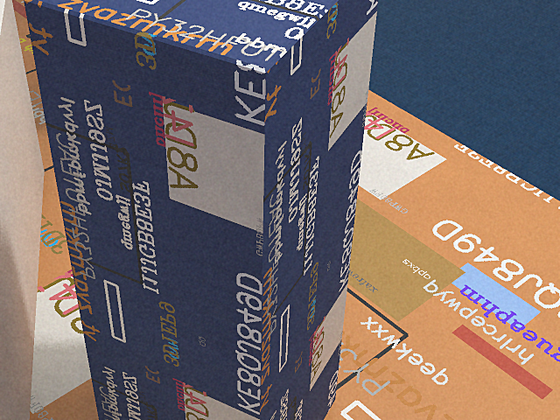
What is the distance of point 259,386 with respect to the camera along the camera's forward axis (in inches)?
11.33

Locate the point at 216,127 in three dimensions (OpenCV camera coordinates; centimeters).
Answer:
(-1.6, -2.1, 22.8)

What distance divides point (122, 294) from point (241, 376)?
0.048 m

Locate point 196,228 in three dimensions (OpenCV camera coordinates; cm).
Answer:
(-2.4, 0.5, 25.6)

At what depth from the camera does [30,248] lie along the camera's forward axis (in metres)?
0.433

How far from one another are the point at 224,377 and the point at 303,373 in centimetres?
4.6

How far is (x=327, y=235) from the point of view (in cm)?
30.2

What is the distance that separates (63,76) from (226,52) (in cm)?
5.5

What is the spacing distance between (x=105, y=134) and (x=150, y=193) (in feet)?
0.070

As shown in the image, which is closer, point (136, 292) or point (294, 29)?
point (294, 29)

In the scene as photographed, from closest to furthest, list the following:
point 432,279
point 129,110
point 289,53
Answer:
1. point 289,53
2. point 129,110
3. point 432,279

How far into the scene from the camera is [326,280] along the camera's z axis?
0.320 meters

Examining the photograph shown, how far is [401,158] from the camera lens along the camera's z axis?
535 mm

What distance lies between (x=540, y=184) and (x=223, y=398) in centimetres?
135.1

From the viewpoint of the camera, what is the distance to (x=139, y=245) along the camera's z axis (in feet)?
0.898

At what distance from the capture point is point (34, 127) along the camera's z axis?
490 millimetres

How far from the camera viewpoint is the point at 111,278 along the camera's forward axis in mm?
291

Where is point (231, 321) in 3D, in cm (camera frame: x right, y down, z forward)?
(-1.5, 3.4, 27.4)

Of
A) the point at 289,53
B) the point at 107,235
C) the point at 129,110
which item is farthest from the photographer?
the point at 107,235

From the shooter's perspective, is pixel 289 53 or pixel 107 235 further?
pixel 107 235

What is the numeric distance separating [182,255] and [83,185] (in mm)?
37

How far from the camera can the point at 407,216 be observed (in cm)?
49.5

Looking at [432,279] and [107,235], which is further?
[432,279]
